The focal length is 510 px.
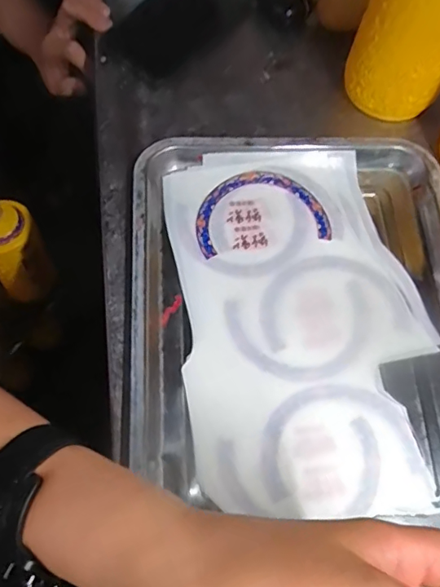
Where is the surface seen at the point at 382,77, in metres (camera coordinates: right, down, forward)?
(0.138, -0.183, 0.477)

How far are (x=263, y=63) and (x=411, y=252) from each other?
23.8 centimetres

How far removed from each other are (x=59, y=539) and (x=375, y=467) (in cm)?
23.8

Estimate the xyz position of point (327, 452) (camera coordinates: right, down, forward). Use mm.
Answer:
(75, 112, 355)

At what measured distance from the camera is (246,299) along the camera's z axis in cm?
41.0

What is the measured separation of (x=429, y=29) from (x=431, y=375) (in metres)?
0.266

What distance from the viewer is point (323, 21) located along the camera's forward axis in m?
0.562

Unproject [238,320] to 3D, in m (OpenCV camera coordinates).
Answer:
(0.014, 0.022, 0.399)

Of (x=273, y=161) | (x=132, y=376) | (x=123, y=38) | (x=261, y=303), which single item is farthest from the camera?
(x=123, y=38)

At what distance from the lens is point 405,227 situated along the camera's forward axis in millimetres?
456

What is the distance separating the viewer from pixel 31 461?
0.697 ft

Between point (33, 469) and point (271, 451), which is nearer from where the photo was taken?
point (33, 469)

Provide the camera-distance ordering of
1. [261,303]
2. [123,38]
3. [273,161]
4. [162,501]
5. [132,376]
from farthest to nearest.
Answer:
[123,38] → [273,161] → [261,303] → [132,376] → [162,501]

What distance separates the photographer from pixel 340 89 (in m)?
0.526

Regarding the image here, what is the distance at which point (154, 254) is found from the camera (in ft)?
1.324

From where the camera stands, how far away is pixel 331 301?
0.415 m

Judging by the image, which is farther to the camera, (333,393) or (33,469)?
(333,393)

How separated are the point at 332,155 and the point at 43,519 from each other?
37.8 centimetres

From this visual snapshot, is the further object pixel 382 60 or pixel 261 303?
pixel 382 60

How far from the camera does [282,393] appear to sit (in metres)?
0.374

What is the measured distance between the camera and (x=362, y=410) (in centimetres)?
37.4

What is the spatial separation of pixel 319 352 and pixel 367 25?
0.276m

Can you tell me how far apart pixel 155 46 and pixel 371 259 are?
29.9 cm
